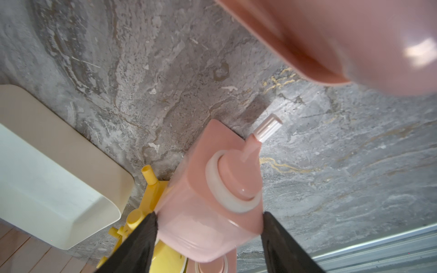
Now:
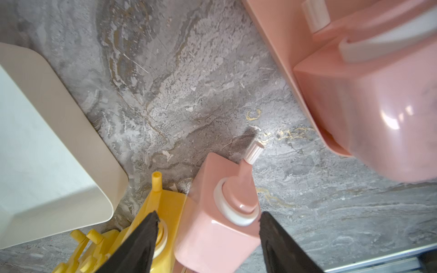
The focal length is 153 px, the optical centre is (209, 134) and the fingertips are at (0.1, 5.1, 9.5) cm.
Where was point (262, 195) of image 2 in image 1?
[267, 165]
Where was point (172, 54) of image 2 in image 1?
[109, 36]
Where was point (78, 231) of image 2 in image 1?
[113, 228]
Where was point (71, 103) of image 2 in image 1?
[57, 122]
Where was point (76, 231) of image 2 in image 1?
[111, 229]
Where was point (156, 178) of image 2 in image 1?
[146, 171]
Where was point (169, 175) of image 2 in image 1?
[165, 165]
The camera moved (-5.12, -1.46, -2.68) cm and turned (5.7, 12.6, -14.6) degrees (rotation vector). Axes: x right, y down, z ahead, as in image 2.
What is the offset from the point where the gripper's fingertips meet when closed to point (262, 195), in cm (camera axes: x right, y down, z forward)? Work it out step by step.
Same point in image 1: (267, 165)
Lens distortion: small
Without the rotation = (267, 165) rotated by (-5.7, -12.6, 14.6) degrees = (221, 188)
Shift in x = 221 - 262 = -41 px
Pixels from centre = 221 - 209 = 12 px
Depth = (focal length · move right - pixels from centre · move ahead) / shift = (153 · (-5.12) - 12 · (-2.68)) / (-41) = (-783.36 - (-32.16)) / (-41) = -751.2 / (-41) = 18.3 cm
Right of the camera ≈ 6.3 cm
Down from the camera ≈ 6.8 cm
From the fingertips = (right, down, depth) - fingertips = (6.3, 6.8, 18.3) - (0.1, 5.1, 9.5) = (6.2, 1.7, 8.8) cm
Is that point where the fingertips would close? no
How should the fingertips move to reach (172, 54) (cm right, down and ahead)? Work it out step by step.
Same point in image 1: (109, 36)
Lens distortion: small
Without the rotation = (109, 36) rotated by (-5.7, -12.6, 14.6) degrees = (94, 15)
Shift in x = 94 - 172 = -78 px
Pixels from centre = 94 - 209 = -115 px
Depth = (focal length · move right - pixels from centre · move ahead) / shift = (153 · (-5.12) - (-115) · (-2.68)) / (-78) = (-783.36 - 308.2) / (-78) = -1091.56 / (-78) = 14.0 cm
Right of the camera ≈ -3.4 cm
Down from the camera ≈ -6.9 cm
From the fingertips = (right, down, depth) - fingertips = (-3.4, -6.9, 14.0) - (0.1, 5.1, 9.5) = (-3.5, -12.0, 4.5) cm
Is that point where the fingertips would close? no
